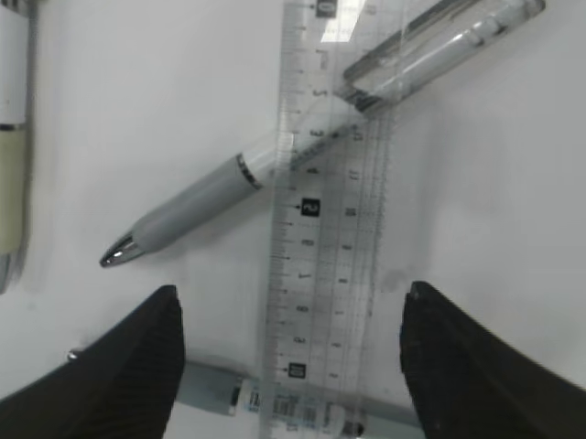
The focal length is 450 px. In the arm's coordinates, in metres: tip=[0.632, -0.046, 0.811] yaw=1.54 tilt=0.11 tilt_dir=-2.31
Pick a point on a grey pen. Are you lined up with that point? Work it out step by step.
Grey pen: at (202, 206)
Spot straight below the gripper: (291, 282)
Gap right in the image ≈ -0.026 m
Gap up in the image ≈ 0.020 m
Image right, in the arm's axes = (cos(yaw), sin(yaw)) = (cos(1.54), sin(1.54)) = (0.031, 1.000)
Image up, in the arm's axes = (-sin(yaw), cos(yaw)) = (-1.000, 0.031)
Move = gap right × image right + gap up × image up = -0.026 × (0.031, 1.000) + 0.020 × (-1.000, 0.031) = (-0.021, -0.025) m
New position = tip + move = (0.632, -0.046) + (-0.021, -0.025) = (0.611, -0.071) m
Distance to move = √((-0.021)² + (-0.025)²) = 0.033 m
Lined up (within 0.02 m)? 0.033 ≥ 0.02, so no
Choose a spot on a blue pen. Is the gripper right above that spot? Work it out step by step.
Blue pen: at (215, 389)
Spot straight below the gripper: (291, 282)
Gap right in the image ≈ -0.024 m
Gap up in the image ≈ -0.039 m
Image right, in the arm's axes = (cos(yaw), sin(yaw)) = (cos(1.54), sin(1.54)) = (0.031, 1.000)
Image up, in the arm's axes = (-sin(yaw), cos(yaw)) = (-1.000, 0.031)
Move = gap right × image right + gap up × image up = -0.024 × (0.031, 1.000) + (-0.039) × (-1.000, 0.031) = (0.038, -0.025) m
New position = tip + move = (0.632, -0.046) + (0.038, -0.025) = (0.670, -0.071) m
Distance to move = √(0.038² + (-0.025)²) = 0.045 m
Lined up (within 0.02 m)? 0.045 ≥ 0.02, so no
